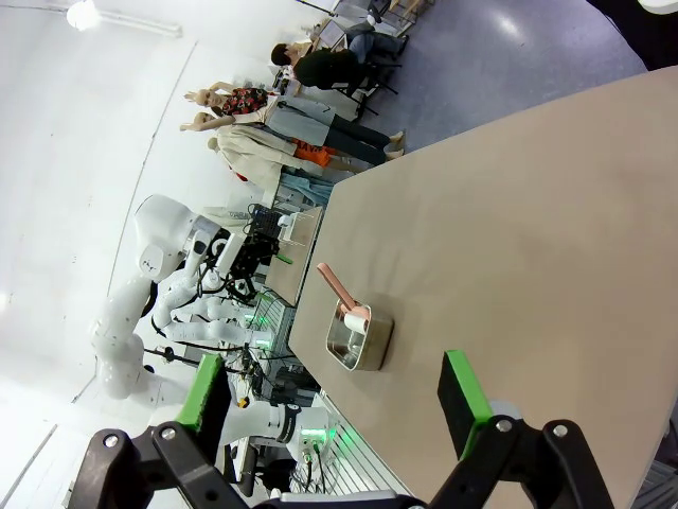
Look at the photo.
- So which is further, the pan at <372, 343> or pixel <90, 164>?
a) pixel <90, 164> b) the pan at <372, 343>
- a) pixel <90, 164>
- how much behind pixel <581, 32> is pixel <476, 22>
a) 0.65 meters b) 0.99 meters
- b) 0.99 meters
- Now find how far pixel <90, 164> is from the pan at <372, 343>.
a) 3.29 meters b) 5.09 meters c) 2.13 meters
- b) 5.09 meters
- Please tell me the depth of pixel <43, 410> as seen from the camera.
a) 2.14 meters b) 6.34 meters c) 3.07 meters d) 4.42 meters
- c) 3.07 meters
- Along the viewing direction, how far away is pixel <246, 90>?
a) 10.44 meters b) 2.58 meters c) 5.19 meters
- b) 2.58 meters
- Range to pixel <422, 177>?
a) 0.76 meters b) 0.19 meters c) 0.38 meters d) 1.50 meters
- a) 0.76 meters
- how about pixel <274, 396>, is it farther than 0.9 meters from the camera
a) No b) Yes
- b) Yes
